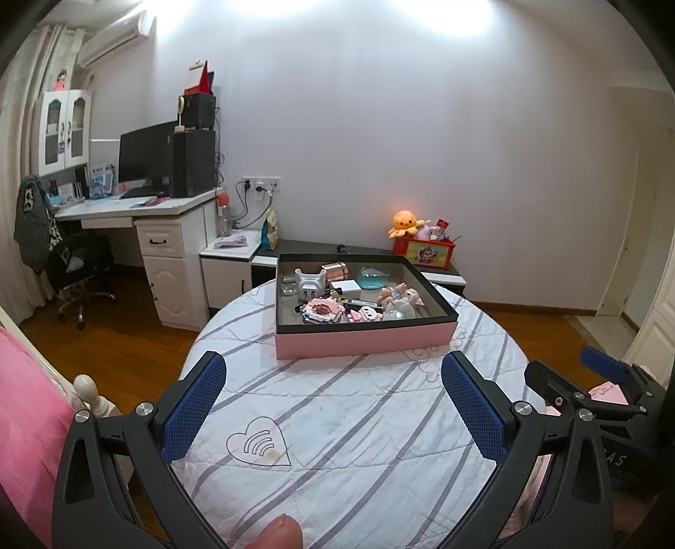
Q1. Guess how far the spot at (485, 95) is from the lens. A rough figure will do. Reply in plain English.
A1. In this image, the depth of the spot at (485, 95) is roughly 113 centimeters.

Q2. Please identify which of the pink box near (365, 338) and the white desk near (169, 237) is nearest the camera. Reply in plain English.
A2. Of the two, the pink box near (365, 338) and the white desk near (169, 237), the one nearest the camera is the pink box.

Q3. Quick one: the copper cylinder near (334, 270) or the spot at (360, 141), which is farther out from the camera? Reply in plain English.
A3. Of the spot at (360, 141) and the copper cylinder near (334, 270), the one with the larger depth is the spot at (360, 141).

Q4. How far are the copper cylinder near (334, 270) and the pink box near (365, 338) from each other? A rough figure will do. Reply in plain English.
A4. The copper cylinder near (334, 270) and the pink box near (365, 338) sit about 19 centimeters from each other.

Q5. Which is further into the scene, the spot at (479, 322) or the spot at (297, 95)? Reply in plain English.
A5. For the spot at (479, 322) versus the spot at (297, 95), the deeper object is the spot at (297, 95).

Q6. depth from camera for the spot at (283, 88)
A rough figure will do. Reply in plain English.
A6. The estimated depth of the spot at (283, 88) from the camera is 120 centimeters.

